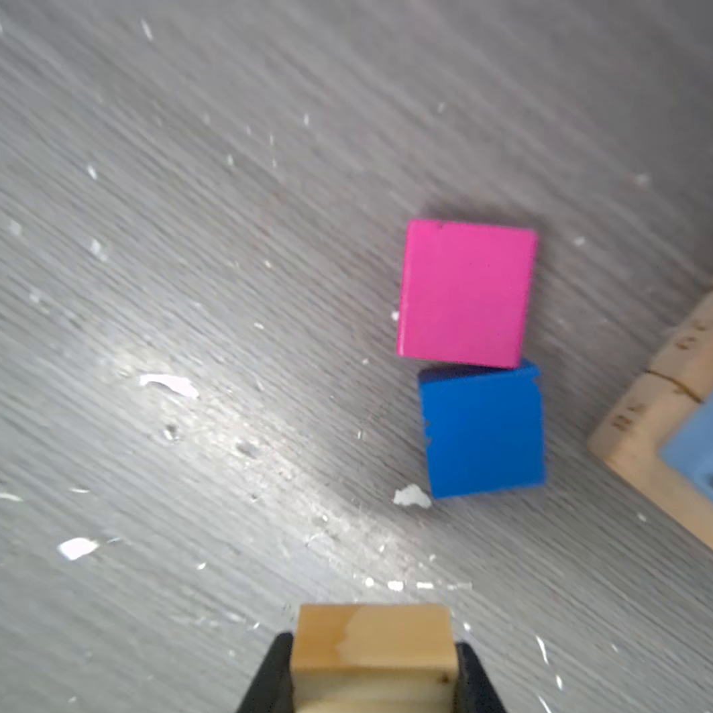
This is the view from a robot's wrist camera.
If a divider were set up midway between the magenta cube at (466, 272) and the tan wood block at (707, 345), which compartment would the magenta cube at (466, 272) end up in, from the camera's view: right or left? left
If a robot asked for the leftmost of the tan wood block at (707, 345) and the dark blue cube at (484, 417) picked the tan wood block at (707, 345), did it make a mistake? yes
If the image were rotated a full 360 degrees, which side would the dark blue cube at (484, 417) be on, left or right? right
